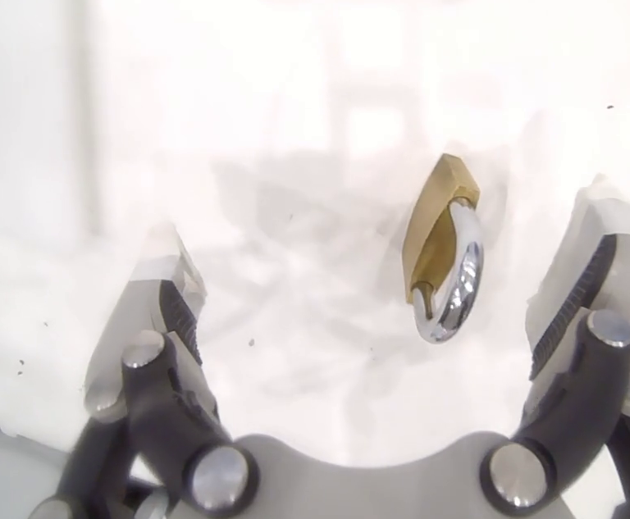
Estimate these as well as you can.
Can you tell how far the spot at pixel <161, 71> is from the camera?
137 millimetres.
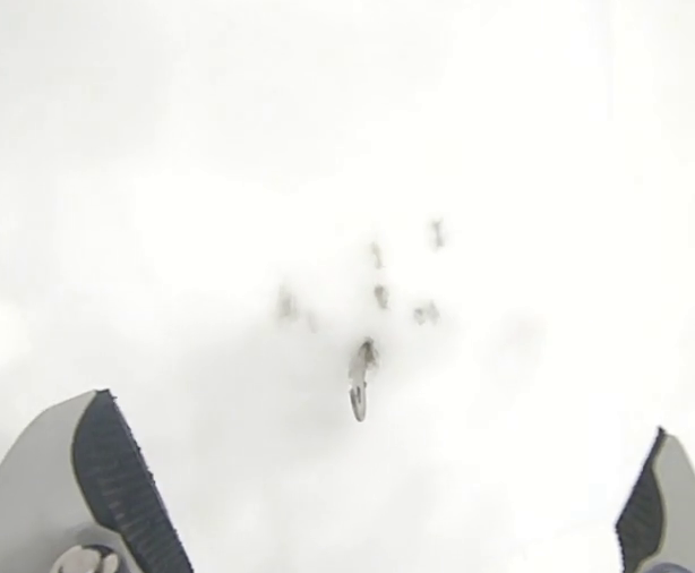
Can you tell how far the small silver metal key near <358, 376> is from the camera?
185 millimetres.
